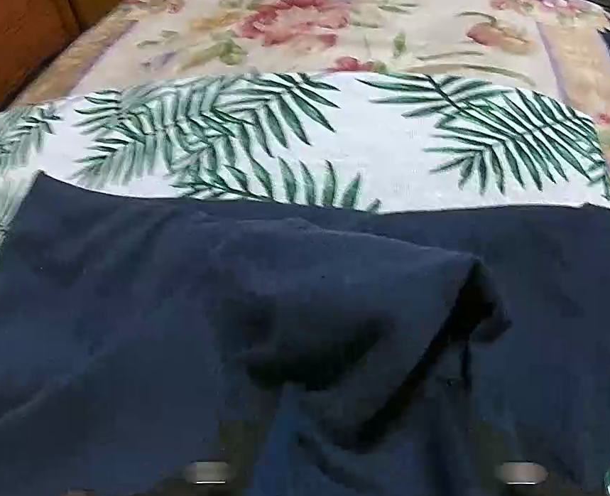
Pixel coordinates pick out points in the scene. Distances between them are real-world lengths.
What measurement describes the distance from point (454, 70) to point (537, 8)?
1.387 feet

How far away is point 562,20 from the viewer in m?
0.799

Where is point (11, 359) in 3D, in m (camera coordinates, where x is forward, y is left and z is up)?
(0.139, 0.113, -0.038)

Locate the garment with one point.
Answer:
(295, 307)

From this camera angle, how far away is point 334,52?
750mm

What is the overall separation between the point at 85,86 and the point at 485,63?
75.2cm

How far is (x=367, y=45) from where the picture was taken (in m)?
0.754

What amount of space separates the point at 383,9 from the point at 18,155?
847 mm

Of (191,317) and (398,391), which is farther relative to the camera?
(191,317)

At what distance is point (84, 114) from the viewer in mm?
222

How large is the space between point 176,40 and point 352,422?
3.121 feet

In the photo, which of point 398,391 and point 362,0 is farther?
point 362,0

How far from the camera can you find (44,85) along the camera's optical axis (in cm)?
79.2

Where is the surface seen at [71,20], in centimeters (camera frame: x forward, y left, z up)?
(108.0, 71.6, 68.3)

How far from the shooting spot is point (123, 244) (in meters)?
0.161

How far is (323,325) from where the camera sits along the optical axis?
0.121 meters

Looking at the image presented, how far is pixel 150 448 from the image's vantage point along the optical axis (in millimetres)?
115

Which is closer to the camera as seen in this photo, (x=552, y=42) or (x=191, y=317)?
(x=191, y=317)
